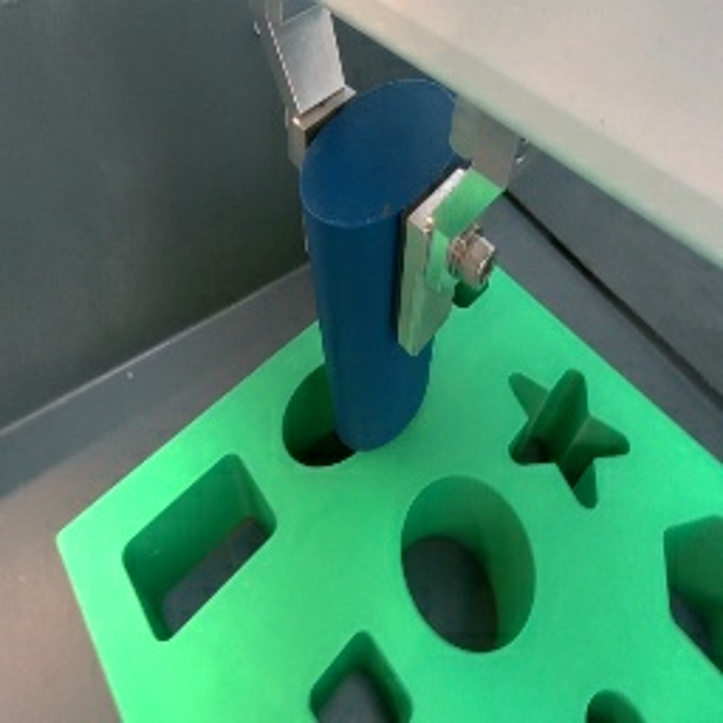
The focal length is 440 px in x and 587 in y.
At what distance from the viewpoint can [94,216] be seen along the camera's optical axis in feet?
0.751

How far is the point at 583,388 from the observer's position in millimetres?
216

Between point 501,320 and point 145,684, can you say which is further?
point 501,320

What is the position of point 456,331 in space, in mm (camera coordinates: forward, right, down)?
(226, 53, -11)

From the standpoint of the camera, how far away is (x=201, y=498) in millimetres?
191

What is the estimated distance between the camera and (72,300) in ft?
0.787

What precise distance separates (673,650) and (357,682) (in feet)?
0.397

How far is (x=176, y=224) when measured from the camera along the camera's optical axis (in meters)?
0.255

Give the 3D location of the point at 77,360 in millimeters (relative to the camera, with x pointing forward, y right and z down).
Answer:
(254, -160, -1)

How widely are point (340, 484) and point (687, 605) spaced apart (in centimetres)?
17.9

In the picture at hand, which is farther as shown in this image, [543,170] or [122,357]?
[543,170]

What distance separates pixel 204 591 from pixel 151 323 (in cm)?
13.0

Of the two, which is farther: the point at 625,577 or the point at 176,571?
the point at 176,571

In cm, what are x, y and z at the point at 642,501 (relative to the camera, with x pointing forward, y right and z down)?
(18.6, 12.3, 4.5)

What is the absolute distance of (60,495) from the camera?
230 millimetres

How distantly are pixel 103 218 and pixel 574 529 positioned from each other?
0.253m

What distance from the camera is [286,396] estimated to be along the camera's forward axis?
20.4cm

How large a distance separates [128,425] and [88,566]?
9.6 centimetres

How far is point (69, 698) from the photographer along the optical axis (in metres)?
0.188

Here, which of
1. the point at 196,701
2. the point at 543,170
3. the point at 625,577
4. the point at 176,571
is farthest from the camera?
the point at 543,170

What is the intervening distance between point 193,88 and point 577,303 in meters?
0.267

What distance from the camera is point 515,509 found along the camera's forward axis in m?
0.182

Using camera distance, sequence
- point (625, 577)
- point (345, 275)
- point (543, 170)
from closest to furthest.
point (345, 275)
point (625, 577)
point (543, 170)
